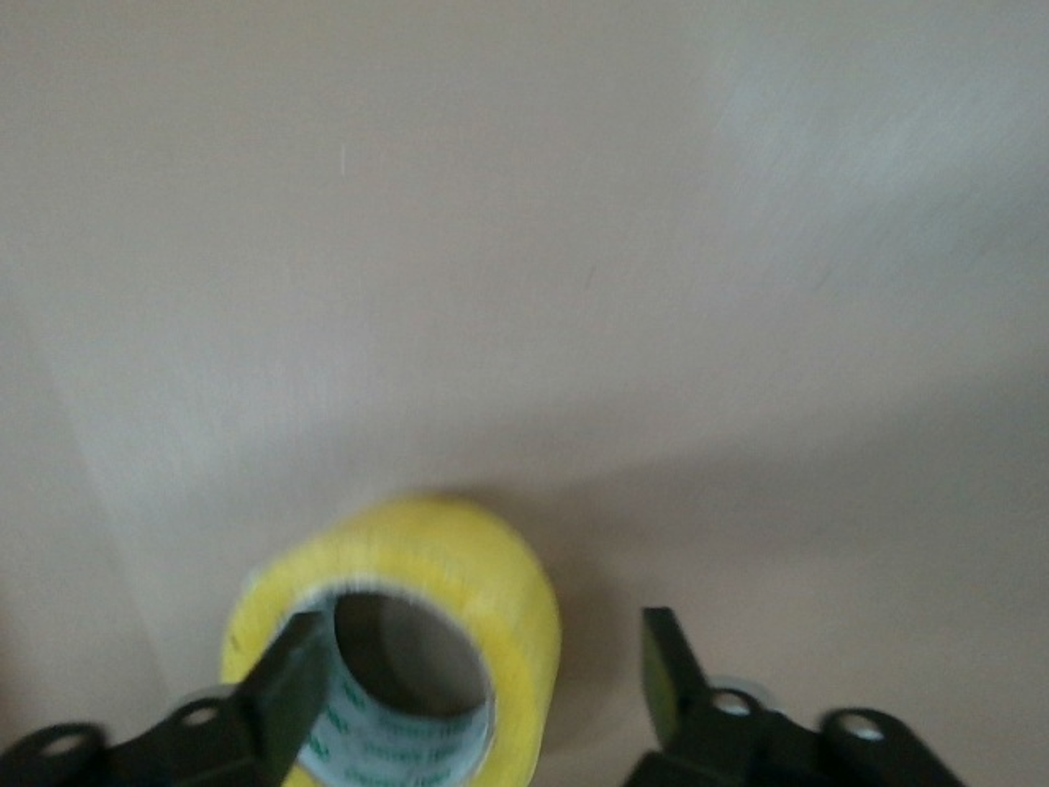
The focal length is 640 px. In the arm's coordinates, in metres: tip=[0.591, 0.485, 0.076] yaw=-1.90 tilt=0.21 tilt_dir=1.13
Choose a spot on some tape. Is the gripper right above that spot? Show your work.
Tape: pixel (477, 581)
Going straight down, the gripper lands at: (500, 602)
Gap right in the picture ≈ -0.006 m
Gap up in the picture ≈ 0.005 m
Picture right, in the arm's axes = (cos(yaw), sin(yaw)) = (cos(-1.90), sin(-1.90)) = (-0.323, -0.946)
Picture up, in the arm's axes = (-sin(yaw), cos(yaw)) = (0.946, -0.323)
Move = gap right * picture right + gap up * picture up = -0.006 * (-0.323, -0.946) + 0.005 * (0.946, -0.323) = (0.007, 0.004) m
New position = tip + move = (0.591, 0.485) + (0.007, 0.004) = (0.598, 0.489) m
Length of the move = sqrt(0.007^2 + 0.004^2) = 0.008 m
Lined up (within 0.02 m)? 0.008 < 0.02, so yes
